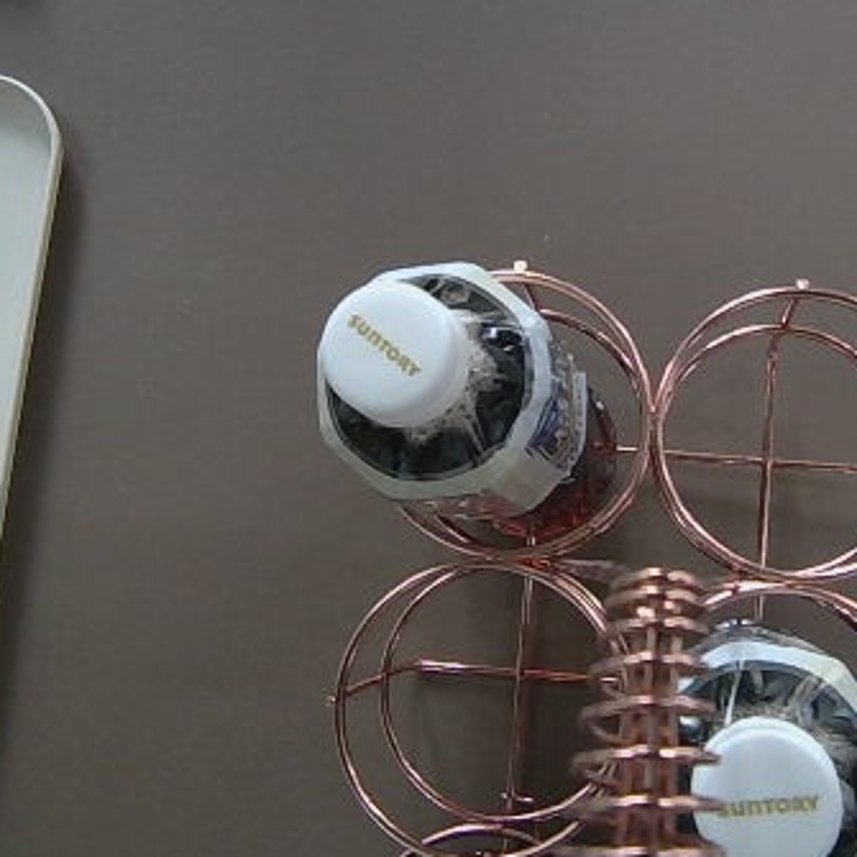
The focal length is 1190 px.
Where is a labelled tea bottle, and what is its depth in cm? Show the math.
Location: (456, 402)
Endpoints: (381, 493), (549, 324)
Size in pixels = √((549 - 381)² + (493 - 324)²) = 238 px
Physical size ≈ 5.8 cm
Depth = focal length · physical size / size in pixels = 1190 · 5.8 / 238 = 29.0 cm
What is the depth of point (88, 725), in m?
0.46
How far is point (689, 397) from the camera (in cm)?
47.5
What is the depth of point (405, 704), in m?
0.46
